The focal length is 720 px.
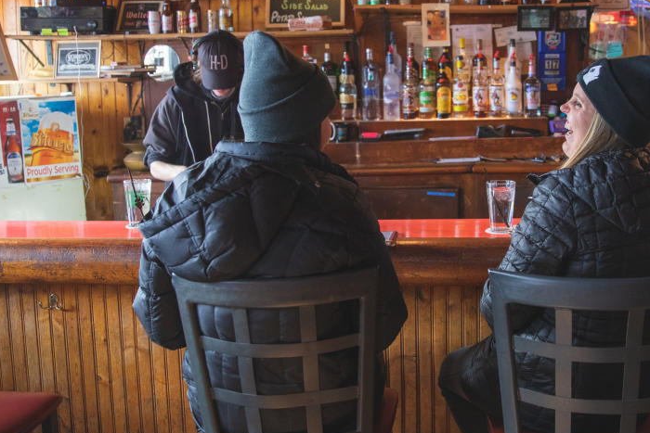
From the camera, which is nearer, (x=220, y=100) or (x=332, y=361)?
(x=332, y=361)

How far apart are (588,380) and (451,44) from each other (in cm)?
364

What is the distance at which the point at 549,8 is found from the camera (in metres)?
4.42

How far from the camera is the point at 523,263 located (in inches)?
57.7

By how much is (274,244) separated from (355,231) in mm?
167

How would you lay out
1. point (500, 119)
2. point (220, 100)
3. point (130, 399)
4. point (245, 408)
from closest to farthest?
point (245, 408) → point (130, 399) → point (220, 100) → point (500, 119)

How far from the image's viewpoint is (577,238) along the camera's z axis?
1.43 metres

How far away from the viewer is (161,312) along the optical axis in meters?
1.58

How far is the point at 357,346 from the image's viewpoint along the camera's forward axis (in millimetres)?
1434

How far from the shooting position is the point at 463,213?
14.2 feet

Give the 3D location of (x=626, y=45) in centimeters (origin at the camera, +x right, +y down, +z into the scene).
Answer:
(209, -118, 474)

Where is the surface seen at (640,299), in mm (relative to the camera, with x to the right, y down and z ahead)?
(560, 149, 1238)

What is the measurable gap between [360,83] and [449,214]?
4.03 ft

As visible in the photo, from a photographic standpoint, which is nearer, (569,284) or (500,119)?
(569,284)

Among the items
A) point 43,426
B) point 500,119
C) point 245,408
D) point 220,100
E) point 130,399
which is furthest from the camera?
point 500,119

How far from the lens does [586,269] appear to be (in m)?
1.43

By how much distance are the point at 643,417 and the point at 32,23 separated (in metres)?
4.61

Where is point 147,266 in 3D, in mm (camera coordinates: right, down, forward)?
(-369, 103, 1552)

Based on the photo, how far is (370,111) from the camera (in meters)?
4.80

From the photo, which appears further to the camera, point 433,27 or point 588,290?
point 433,27

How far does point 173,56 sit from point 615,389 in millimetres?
4126

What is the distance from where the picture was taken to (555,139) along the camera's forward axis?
4.38 metres

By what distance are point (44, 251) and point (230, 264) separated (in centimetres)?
97
